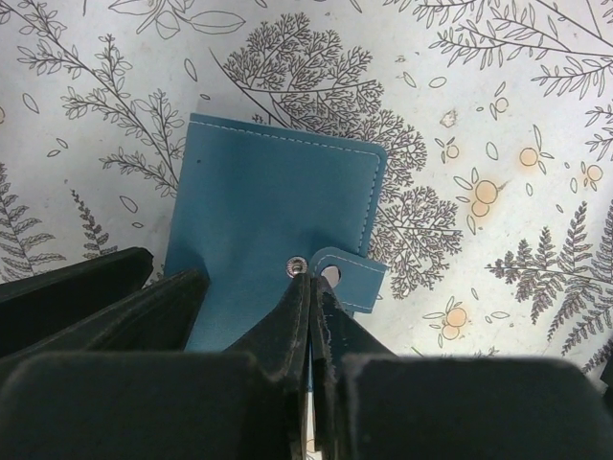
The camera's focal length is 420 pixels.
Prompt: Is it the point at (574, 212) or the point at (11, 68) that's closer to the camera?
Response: The point at (11, 68)

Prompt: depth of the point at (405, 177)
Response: 17.8 centimeters

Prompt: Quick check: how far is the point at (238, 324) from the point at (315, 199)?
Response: 5.9 centimeters

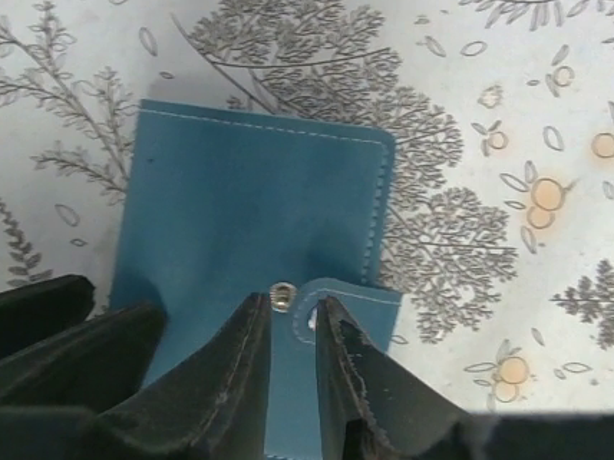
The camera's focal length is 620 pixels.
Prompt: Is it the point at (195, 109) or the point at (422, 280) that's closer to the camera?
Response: The point at (195, 109)

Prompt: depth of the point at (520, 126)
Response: 19.8 centimeters

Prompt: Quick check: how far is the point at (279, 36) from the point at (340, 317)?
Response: 10.1 centimeters

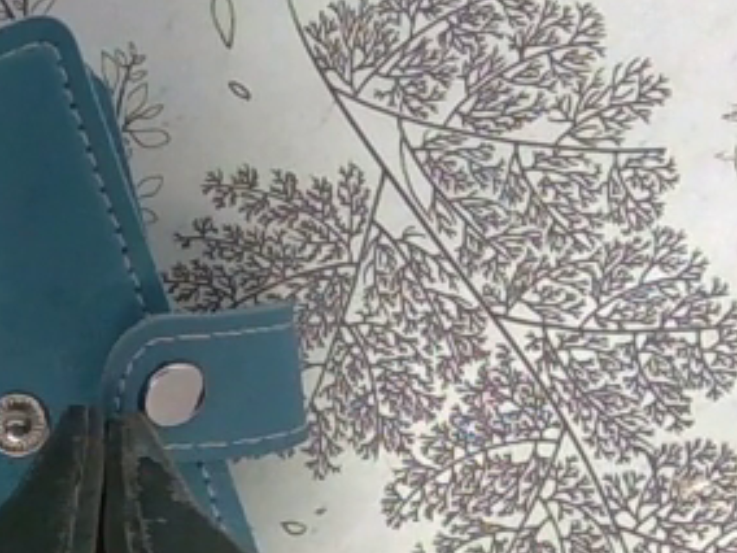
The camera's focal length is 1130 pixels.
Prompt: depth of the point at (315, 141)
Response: 17.8 centimeters

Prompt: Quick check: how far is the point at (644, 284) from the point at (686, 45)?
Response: 3.8 centimeters

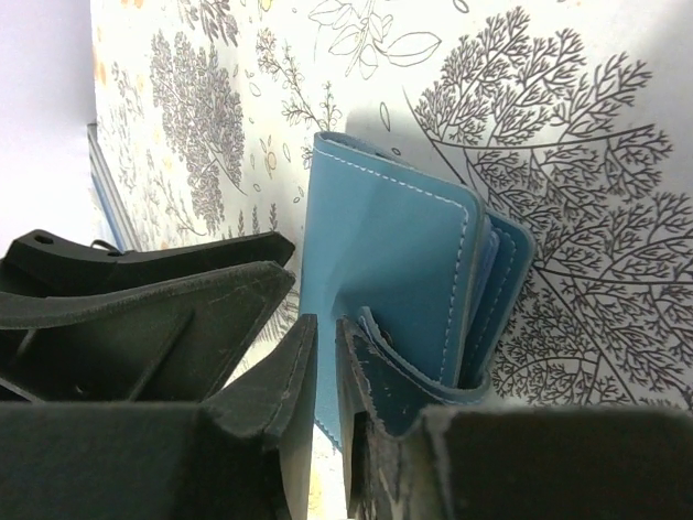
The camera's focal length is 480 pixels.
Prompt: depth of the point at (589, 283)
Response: 10.2 centimeters

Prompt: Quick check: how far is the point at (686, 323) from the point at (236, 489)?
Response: 8.5 centimeters

